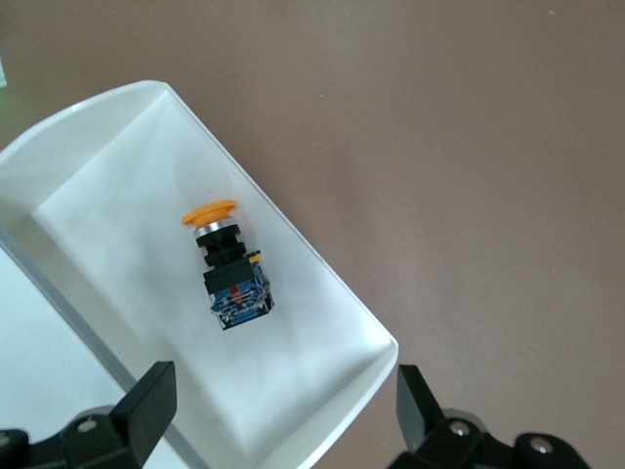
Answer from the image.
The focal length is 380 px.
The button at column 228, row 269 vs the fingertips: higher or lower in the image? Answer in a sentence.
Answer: The button at column 228, row 269 is higher in the image.
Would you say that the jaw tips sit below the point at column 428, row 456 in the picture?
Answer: No.
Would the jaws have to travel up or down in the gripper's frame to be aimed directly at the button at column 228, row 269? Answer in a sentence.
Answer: Shift up.
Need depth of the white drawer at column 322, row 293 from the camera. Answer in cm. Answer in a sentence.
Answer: It's roughly 26.5 cm from the lens.
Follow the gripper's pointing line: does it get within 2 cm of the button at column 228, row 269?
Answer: no
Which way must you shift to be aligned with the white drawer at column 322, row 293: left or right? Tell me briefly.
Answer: Right for the white drawer at column 322, row 293.
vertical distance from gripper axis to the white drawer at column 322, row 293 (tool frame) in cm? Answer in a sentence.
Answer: Shift 0.8 cm up to line up.
